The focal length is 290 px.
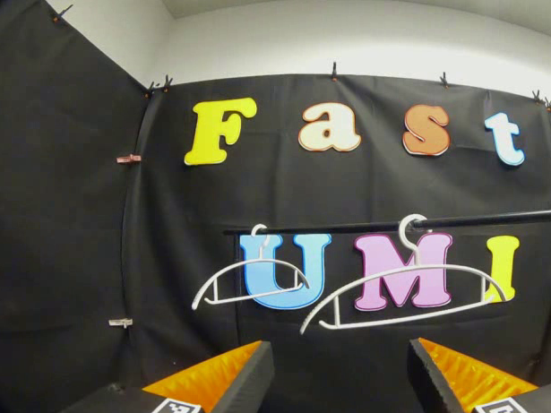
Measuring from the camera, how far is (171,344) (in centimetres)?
97.4

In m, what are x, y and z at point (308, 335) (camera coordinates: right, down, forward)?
(0.093, 0.499, 0.884)

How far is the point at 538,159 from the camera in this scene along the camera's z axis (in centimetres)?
83.8

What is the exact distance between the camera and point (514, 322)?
741 millimetres

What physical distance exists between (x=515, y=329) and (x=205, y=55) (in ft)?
8.064

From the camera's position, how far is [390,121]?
1.055 metres

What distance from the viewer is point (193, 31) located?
5.950ft

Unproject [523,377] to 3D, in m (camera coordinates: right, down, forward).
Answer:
(1.034, 0.893, 0.675)

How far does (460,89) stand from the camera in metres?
1.020

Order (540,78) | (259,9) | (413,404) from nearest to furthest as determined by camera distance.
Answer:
(413,404) → (540,78) → (259,9)

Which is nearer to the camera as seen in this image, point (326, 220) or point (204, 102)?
point (326, 220)

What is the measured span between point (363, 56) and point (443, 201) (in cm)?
104.3

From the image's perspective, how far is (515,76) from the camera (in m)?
1.104

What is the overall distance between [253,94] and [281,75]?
174mm

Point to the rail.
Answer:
(449, 221)

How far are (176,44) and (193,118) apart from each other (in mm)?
1243

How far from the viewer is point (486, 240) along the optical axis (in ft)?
2.711
